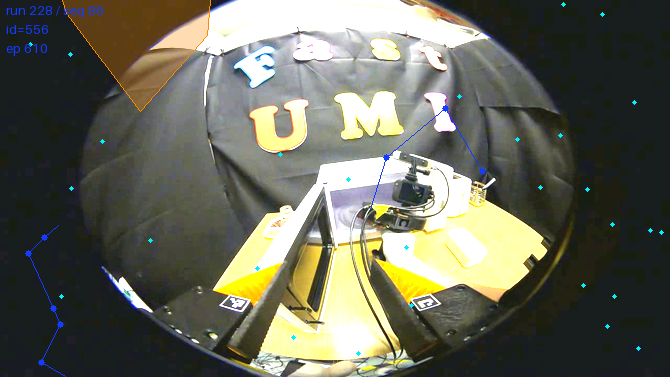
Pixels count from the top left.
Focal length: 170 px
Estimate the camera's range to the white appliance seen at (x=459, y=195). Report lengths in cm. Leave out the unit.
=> 48.3
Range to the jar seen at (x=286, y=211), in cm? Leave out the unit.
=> 35.4
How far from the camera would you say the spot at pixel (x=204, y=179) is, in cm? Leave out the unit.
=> 64.6
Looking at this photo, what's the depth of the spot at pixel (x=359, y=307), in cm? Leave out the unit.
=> 27.3
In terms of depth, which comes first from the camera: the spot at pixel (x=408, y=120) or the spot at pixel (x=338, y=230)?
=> spot at pixel (x=338, y=230)
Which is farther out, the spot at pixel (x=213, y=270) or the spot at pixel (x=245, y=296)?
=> spot at pixel (x=213, y=270)
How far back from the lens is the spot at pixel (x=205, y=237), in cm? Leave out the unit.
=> 63.1
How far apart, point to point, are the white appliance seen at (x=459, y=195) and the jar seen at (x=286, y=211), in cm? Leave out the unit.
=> 57.6
